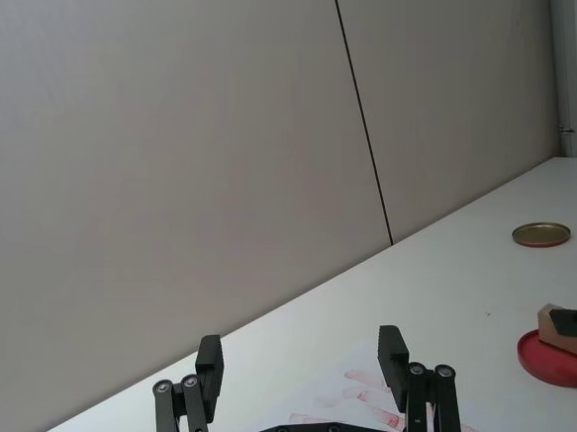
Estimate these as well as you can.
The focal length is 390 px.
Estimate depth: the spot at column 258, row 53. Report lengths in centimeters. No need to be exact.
~48 centimeters
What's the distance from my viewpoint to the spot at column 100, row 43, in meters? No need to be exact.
~0.40 meters
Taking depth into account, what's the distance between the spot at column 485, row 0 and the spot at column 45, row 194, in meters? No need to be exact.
~0.71 meters
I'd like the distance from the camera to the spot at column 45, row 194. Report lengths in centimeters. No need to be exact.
~39 centimeters
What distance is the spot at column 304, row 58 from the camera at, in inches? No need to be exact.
~20 inches
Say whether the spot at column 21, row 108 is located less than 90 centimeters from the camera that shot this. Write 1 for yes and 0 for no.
1
